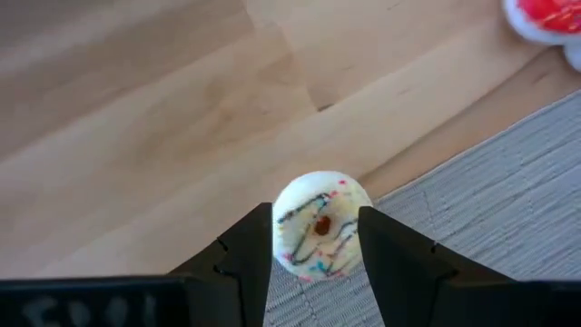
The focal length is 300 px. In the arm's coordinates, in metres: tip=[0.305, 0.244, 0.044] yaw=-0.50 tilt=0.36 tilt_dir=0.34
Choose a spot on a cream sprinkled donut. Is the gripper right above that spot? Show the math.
Cream sprinkled donut: at (320, 225)
Where the gripper would land: (310, 210)
Offset right in the image ≈ 0.004 m
Offset up in the image ≈ -0.007 m
Image right, in the arm's axes = (cos(yaw), sin(yaw)) = (cos(-0.50), sin(-0.50)) = (0.878, -0.479)
Image up, in the arm's axes = (-sin(yaw), cos(yaw)) = (0.479, 0.878)
Move = offset right × image right + offset up × image up = 0.004 × (0.878, -0.479) + (-0.007) × (0.479, 0.878) = (0.000, -0.008) m
New position = tip + move = (0.305, 0.244) + (0.000, -0.008) = (0.305, 0.236) m
Distance to move = √(0.000² + (-0.008)²) = 0.008 m
Lined up (within 0.02 m)? 0.008 < 0.02, so yes
